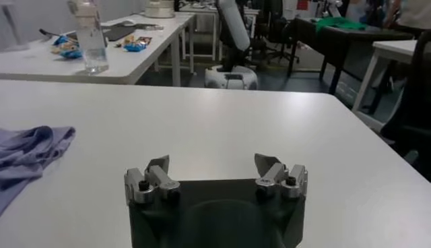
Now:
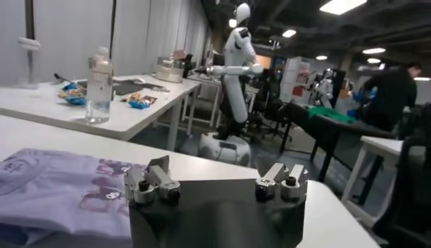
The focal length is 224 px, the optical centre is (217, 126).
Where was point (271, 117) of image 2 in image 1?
[276, 39]
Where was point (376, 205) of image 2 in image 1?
[387, 112]
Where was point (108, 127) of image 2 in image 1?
[110, 75]
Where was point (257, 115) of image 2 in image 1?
[260, 40]
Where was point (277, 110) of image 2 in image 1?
[281, 30]
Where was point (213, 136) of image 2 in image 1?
[217, 69]
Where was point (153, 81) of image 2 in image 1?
[144, 21]
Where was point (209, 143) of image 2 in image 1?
[214, 77]
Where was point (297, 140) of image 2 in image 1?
[305, 60]
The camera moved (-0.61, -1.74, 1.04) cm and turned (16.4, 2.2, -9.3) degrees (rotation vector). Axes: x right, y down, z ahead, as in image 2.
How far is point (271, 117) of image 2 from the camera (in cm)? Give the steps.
Same point in image 1: (276, 39)
Lens distortion: small
Without the rotation = (276, 39) rotated by (-16.4, -2.2, 9.3) degrees = (271, 116)
Parallax in y = 116 - 117 = -1 px, too small to triangulate
Depth by eye ≈ 384.5 cm
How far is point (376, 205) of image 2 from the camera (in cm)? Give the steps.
Same point in image 1: (387, 112)
Lens distortion: small
Without the rotation = (387, 112) rotated by (-16.4, -2.2, 9.3) degrees = (375, 204)
Parallax in x = 375 - 376 = -1 px, too small to triangulate
Depth by eye ≈ 223.8 cm
